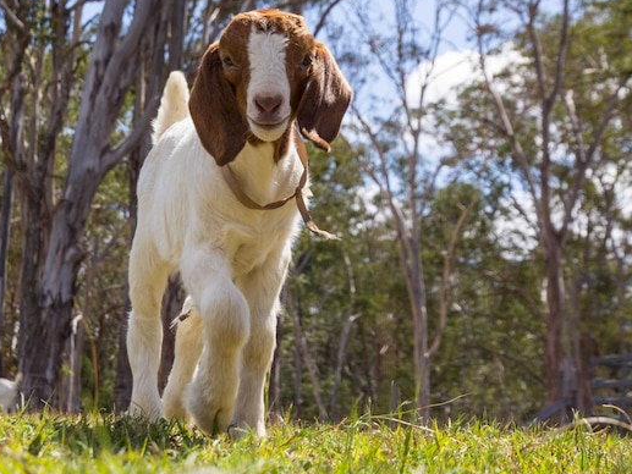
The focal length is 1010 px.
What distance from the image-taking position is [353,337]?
41162 mm

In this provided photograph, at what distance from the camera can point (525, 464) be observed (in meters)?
3.84

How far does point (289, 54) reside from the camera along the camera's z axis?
431cm

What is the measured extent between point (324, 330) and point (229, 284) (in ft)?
117

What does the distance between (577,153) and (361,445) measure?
69.3 feet

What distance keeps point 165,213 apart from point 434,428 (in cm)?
182

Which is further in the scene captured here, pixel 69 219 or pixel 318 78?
pixel 69 219

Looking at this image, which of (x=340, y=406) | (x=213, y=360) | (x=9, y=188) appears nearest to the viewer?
(x=213, y=360)

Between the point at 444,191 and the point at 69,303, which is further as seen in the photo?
the point at 444,191

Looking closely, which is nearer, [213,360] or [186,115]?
[213,360]

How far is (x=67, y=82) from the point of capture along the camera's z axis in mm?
16122

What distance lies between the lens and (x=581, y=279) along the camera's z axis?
31.0 meters

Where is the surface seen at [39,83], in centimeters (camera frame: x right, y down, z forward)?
(-590, -328, 2118)

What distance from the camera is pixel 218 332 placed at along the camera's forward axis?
13.3 feet

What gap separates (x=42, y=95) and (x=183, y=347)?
64.4 ft

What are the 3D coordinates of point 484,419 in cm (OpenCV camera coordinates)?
(91, 99, 553)

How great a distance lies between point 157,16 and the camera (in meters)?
13.7

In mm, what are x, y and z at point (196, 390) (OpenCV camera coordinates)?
(-495, 634, 4155)

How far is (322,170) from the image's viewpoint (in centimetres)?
2650

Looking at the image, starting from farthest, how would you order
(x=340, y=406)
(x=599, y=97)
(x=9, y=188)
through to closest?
(x=340, y=406)
(x=599, y=97)
(x=9, y=188)

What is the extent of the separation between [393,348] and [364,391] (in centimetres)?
727

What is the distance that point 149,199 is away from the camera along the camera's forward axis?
19.9ft

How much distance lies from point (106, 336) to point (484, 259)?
1281cm
